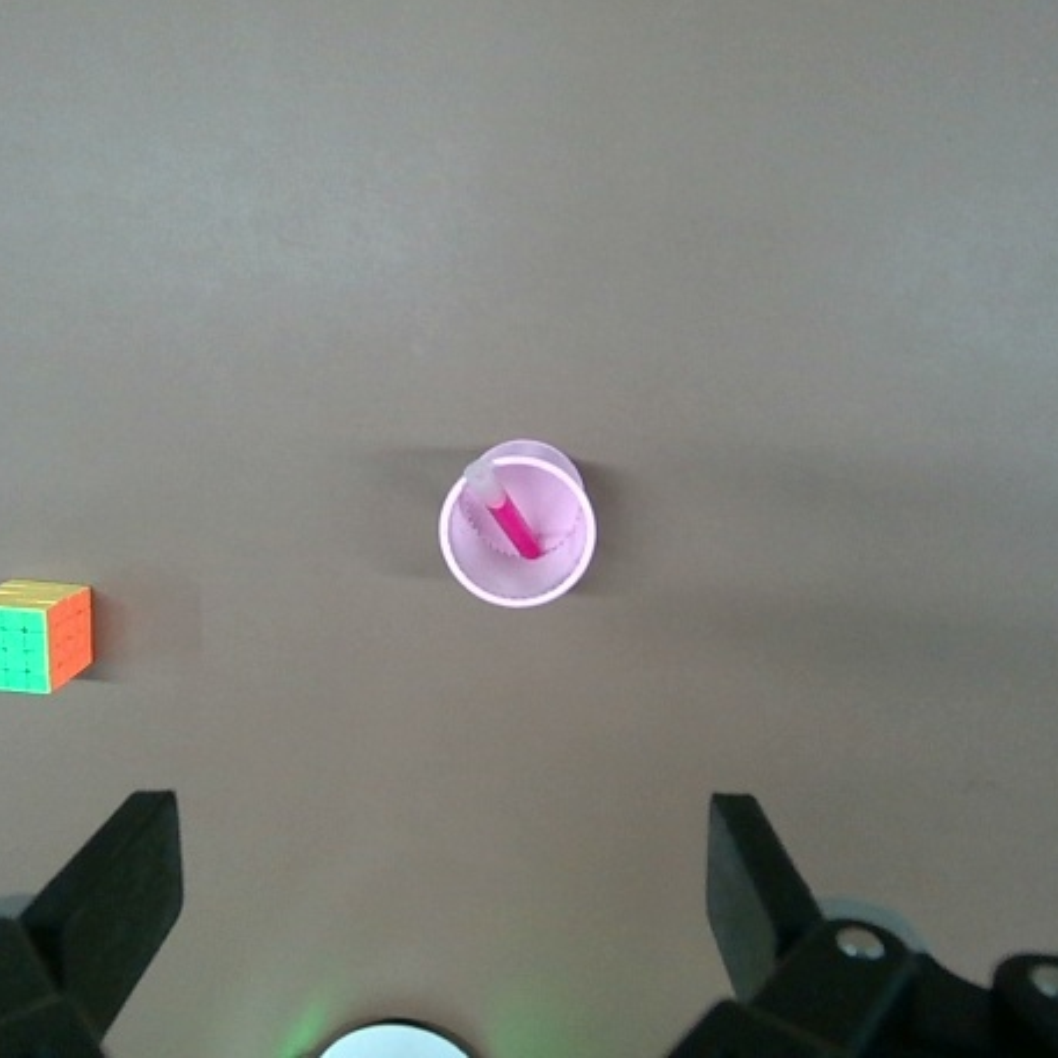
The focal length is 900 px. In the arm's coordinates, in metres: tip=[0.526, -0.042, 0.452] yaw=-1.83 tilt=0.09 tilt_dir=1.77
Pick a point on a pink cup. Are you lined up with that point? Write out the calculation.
Pink cup: pixel (476, 553)
Where the gripper would land: (540, 519)
Gap right in the picture ~ -0.039 m
Gap up in the picture ~ -0.018 m
Picture right, in the arm's axes = (cos(yaw), sin(yaw)) = (cos(-1.83), sin(-1.83)) = (-0.256, -0.967)
Picture up, in the arm's axes = (-sin(yaw), cos(yaw)) = (0.967, -0.256)
Move = gap right * picture right + gap up * picture up = -0.039 * (-0.256, -0.967) + (-0.018) * (0.967, -0.256) = (-0.007, 0.042) m
Target = tip + move = (0.526, -0.042) + (-0.007, 0.042) = (0.519, 0.000) m
Length of the move = sqrt((-0.007)**2 + 0.042**2) = 0.043 m
Lined up (within 0.02 m)? 0.043 >= 0.02, so no
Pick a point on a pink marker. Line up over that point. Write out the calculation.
Pink marker: pixel (481, 476)
Where the gripper would land: (540, 519)
Gap right in the picture ~ -0.028 m
Gap up in the picture ~ 0.037 m
Picture right, in the arm's axes = (cos(yaw), sin(yaw)) = (cos(-1.83), sin(-1.83)) = (-0.256, -0.967)
Picture up, in the arm's axes = (-sin(yaw), cos(yaw)) = (0.967, -0.256)
Move = gap right * picture right + gap up * picture up = -0.028 * (-0.256, -0.967) + 0.037 * (0.967, -0.256) = (0.043, 0.018) m
Target = tip + move = (0.526, -0.042) + (0.043, 0.018) = (0.569, -0.024) m
Length of the move = sqrt(0.043**2 + 0.018**2) = 0.047 m
Lined up to begin with (within 0.02 m)? 0.047 >= 0.02, so no
